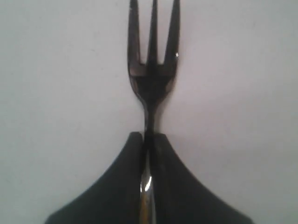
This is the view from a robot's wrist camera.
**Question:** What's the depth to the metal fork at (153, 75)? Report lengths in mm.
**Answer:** About 116mm.

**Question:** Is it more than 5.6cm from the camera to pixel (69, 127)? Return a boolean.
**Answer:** True

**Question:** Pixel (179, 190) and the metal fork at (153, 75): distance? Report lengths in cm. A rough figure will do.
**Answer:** About 6cm.

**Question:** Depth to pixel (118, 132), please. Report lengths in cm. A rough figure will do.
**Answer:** About 13cm.

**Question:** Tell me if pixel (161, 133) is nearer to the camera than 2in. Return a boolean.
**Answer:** False

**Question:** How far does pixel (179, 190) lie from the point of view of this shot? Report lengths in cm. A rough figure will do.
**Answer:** About 8cm.

